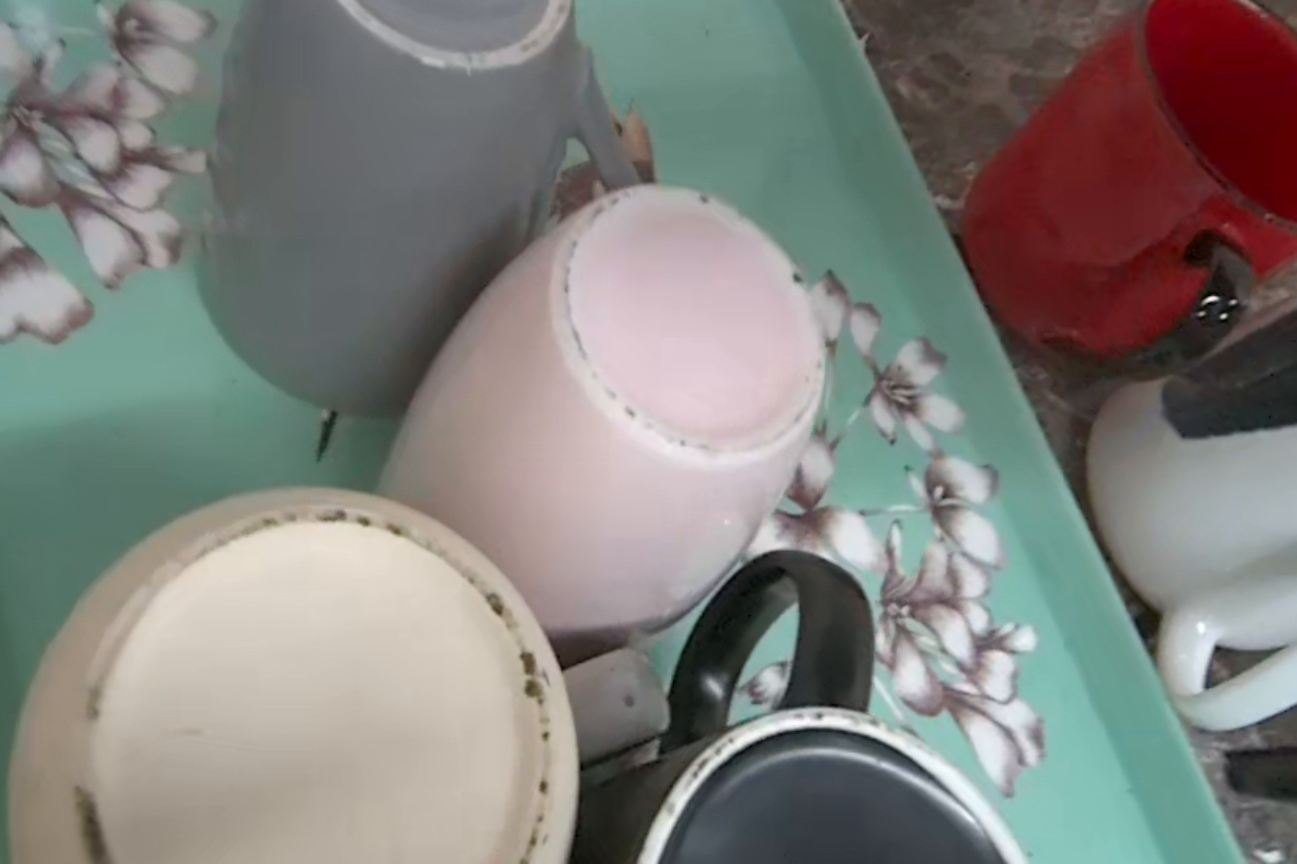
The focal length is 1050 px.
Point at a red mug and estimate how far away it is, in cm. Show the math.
Location: (1183, 168)
Opposite edges: (1060, 84), (1252, 287)
Apparent span = √((1252 - 1060)² + (287 - 84)²) = 279 px
Real span ≈ 8.2 cm
Distance from the camera = focal length · real span / apparent span = 1050 · 8.2 / 279 = 30.9 cm
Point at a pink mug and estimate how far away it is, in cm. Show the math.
Location: (609, 424)
Opposite edges: (491, 285), (754, 532)
Apparent span = √((754 - 491)² + (532 - 285)²) = 361 px
Real span ≈ 6.4 cm
Distance from the camera = focal length · real span / apparent span = 1050 · 6.4 / 361 = 18.6 cm
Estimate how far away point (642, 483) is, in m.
0.179
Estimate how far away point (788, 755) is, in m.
0.170
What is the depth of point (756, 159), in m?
0.354
